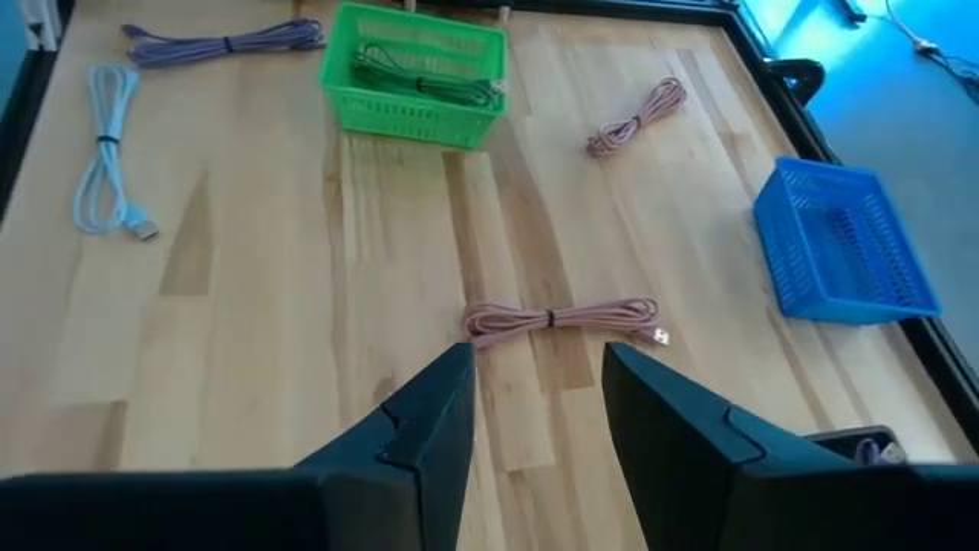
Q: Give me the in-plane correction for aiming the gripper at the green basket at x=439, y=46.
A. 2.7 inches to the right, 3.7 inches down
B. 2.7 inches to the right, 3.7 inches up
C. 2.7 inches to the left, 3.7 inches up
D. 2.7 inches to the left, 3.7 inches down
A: C. 2.7 inches to the left, 3.7 inches up
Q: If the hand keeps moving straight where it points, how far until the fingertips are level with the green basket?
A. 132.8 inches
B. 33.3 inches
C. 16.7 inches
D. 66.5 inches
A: C. 16.7 inches
